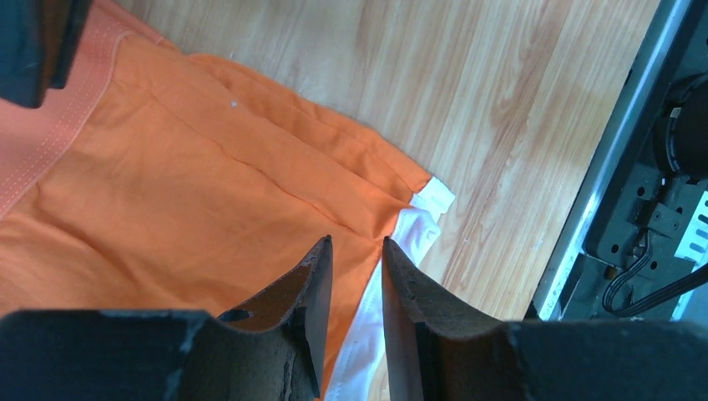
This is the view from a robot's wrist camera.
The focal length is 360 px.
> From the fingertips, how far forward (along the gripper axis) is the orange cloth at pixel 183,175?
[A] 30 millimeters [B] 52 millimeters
A
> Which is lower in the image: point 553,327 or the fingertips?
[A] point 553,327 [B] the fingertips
A
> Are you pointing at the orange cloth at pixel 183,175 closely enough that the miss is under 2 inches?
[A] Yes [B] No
B
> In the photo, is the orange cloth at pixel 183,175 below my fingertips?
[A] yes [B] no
B
